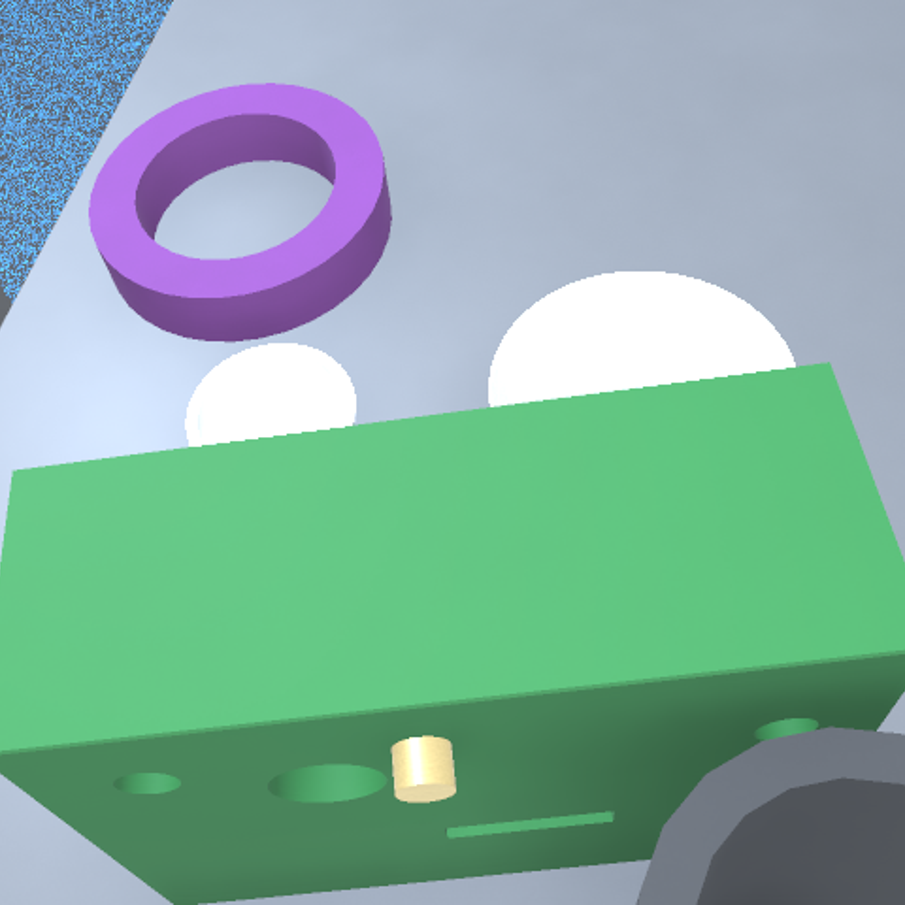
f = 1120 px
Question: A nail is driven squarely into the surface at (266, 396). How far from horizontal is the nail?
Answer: 90°.

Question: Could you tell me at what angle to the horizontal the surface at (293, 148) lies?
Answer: 90°.

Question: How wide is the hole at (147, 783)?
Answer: 0.013 meters.

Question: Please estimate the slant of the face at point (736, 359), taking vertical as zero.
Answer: 22°.

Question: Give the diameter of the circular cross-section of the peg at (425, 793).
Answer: 0.011 meters.

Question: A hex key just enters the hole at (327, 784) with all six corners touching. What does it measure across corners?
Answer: 0.024 meters.

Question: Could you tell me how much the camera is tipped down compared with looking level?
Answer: 57°.

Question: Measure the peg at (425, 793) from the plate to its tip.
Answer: 0.008 meters.

